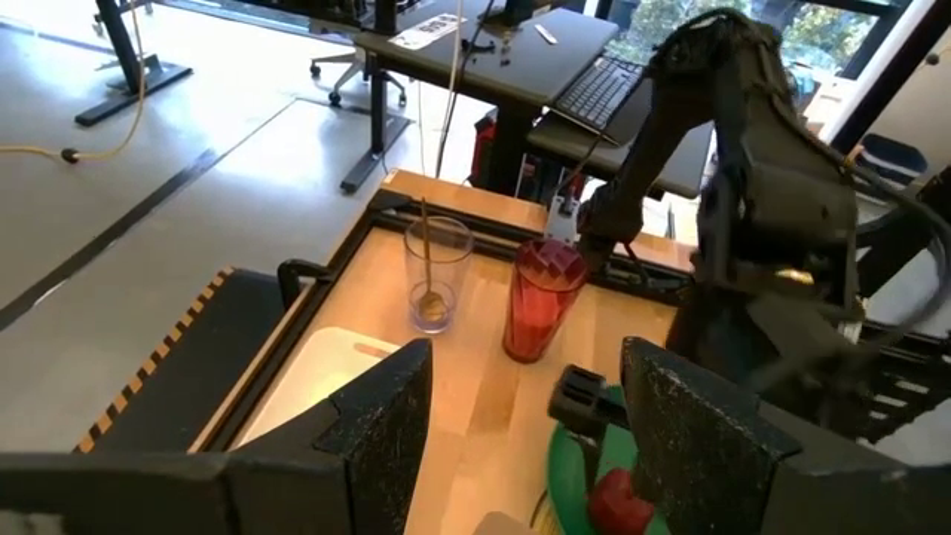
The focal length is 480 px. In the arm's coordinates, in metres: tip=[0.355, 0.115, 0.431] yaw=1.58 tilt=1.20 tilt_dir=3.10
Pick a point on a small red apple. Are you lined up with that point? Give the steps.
Small red apple: pixel (618, 511)
Spot straight below the gripper: below the image
Error right in the image ≈ 0.171 m
Error up in the image ≈ 0.118 m
Image right, in the arm's axes = (cos(yaw), sin(yaw)) = (cos(1.58), sin(1.58)) = (-0.009, 1.000)
Image up, in the arm's axes = (-sin(yaw), cos(yaw)) = (-1.000, -0.009)
Move = error right × image right + error up × image up = 0.171 × (-0.009, 1.000) + 0.118 × (-1.000, -0.009) = (-0.120, 0.170) m
New position = tip + move = (0.355, 0.115) + (-0.120, 0.170) = (0.235, 0.285) m
Length of the move = √((-0.120)² + 0.170²) = 0.208 m
Lined up (within 0.02 m)? 0.208 ≥ 0.02, so no
